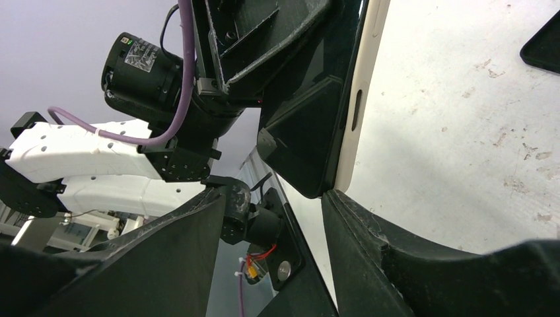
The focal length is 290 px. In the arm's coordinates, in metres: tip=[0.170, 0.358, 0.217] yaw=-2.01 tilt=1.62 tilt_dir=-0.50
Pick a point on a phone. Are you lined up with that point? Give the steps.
Phone: at (315, 96)
Where the gripper would land if lowered straight down: (466, 288)
Offset right in the image ≈ 0.045 m, after correcting for the viewing angle (in raw pixels, the point is left of the landing spot)
Offset up in the image ≈ 0.030 m
Image right, in the arm's axes = (cos(yaw), sin(yaw)) = (cos(-2.01), sin(-2.01)) = (-0.425, -0.905)
Image up, in the arm's axes = (-sin(yaw), cos(yaw)) = (0.905, -0.425)
Move = offset right * image right + offset up * image up = 0.045 * (-0.425, -0.905) + 0.030 * (0.905, -0.425) = (0.008, -0.053) m
New position = tip + move = (0.170, 0.358) + (0.008, -0.053) = (0.178, 0.305) m
Distance to move = sqrt(0.008^2 + (-0.053)^2) = 0.054 m
Lined up (within 0.02 m)? 0.054 >= 0.02, so no
